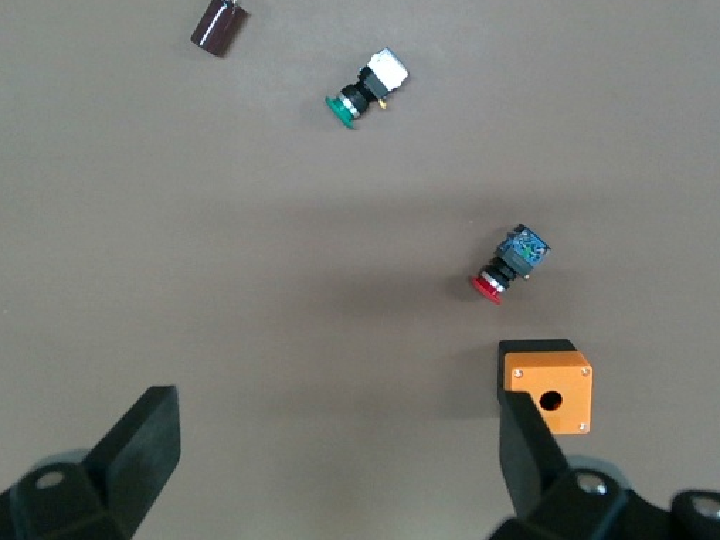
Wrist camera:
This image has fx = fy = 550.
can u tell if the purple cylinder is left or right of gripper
left

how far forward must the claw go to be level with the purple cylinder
approx. 36.4 cm

